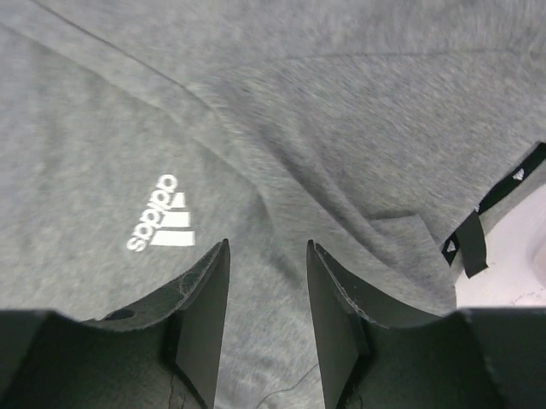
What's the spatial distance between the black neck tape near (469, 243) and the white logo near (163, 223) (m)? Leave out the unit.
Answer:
0.195
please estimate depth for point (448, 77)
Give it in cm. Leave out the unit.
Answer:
19.0
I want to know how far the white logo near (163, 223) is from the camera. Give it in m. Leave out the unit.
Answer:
0.208
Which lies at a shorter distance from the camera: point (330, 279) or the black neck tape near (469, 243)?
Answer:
point (330, 279)
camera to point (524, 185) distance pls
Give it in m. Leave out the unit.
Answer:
0.212
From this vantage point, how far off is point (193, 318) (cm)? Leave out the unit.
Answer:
8.0
